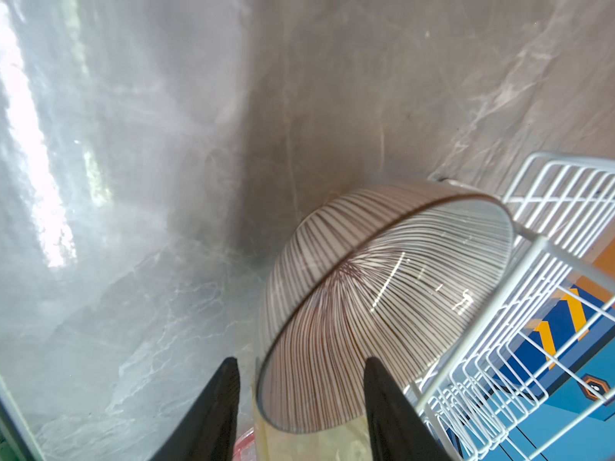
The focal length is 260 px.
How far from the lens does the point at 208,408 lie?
69 mm

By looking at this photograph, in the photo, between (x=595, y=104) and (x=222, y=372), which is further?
(x=595, y=104)

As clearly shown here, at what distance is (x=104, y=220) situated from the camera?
90mm

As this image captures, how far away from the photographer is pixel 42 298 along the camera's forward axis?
0.313 ft

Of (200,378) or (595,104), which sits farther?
(595,104)

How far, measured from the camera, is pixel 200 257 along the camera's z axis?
11.4 cm

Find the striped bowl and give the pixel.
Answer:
[385,279]

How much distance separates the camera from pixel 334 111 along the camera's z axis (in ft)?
0.34

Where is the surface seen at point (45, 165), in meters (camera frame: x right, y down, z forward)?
(-0.078, -0.018, 0.076)

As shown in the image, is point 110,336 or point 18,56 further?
point 110,336

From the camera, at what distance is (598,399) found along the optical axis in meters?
0.47

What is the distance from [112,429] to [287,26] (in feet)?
0.68

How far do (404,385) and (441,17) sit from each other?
16.8 centimetres

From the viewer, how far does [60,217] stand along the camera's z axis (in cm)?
8.4

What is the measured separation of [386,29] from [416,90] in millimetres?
30

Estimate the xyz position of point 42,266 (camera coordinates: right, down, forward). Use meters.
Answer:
(-0.092, 0.011, 0.090)

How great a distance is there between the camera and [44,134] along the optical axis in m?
0.07

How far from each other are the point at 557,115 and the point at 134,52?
0.795 feet
